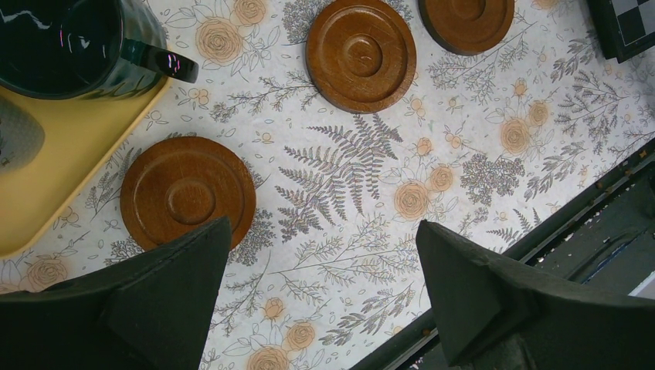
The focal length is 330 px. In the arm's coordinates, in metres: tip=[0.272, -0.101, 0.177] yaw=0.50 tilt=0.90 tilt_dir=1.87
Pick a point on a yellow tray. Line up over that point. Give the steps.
Yellow tray: at (45, 177)
Going straight down, the gripper lands at: (282, 208)
Gap right in the image ≈ -0.190 m
Gap up in the image ≈ 0.028 m
Image right, in the arm's axes = (cos(yaw), sin(yaw)) = (cos(0.50), sin(0.50)) = (0.878, 0.479)
Image up, in the arm's axes = (-sin(yaw), cos(yaw)) = (-0.479, 0.878)
Move = gap right · image right + gap up · image up = -0.190 · (0.878, 0.479) + 0.028 · (-0.479, 0.878) = (-0.180, -0.066) m
Goal = tip + move = (0.272, -0.101) + (-0.180, -0.066) = (0.092, -0.167) m
Length of the move = √((-0.180)² + (-0.066)²) = 0.192 m
Lined up before the move (within 0.02 m)? 0.192 ≥ 0.02, so no
